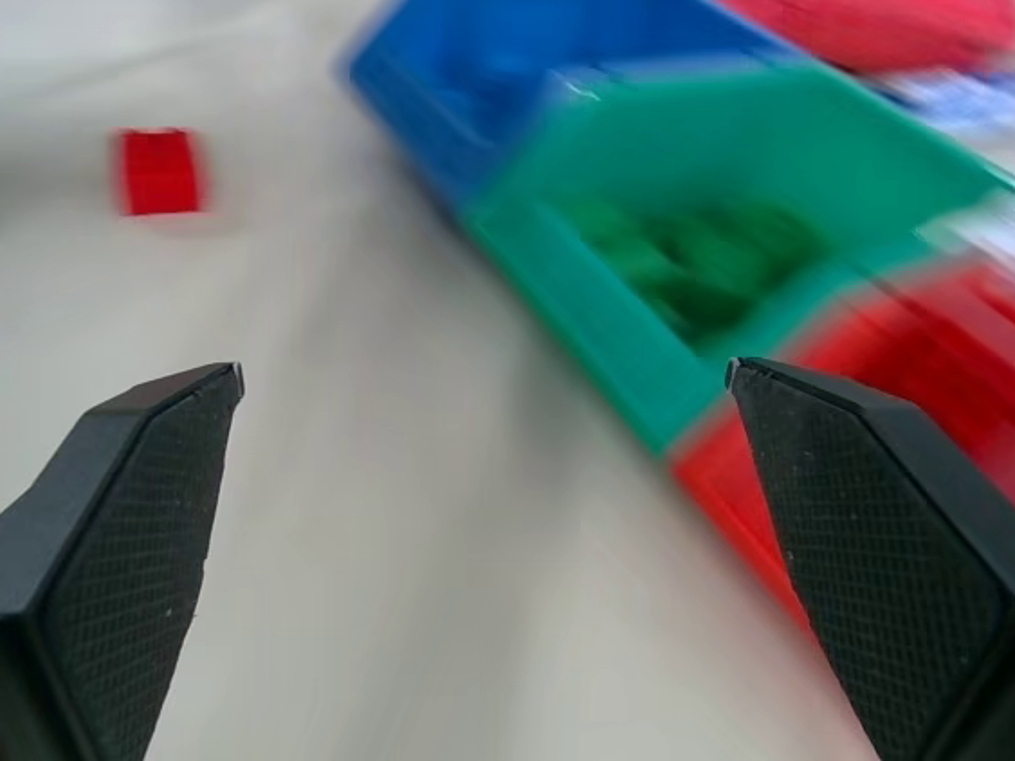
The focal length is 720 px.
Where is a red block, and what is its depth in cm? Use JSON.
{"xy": [159, 170], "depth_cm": 27.4}
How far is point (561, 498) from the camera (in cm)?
22.1
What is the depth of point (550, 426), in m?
0.242
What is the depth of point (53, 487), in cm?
6.3
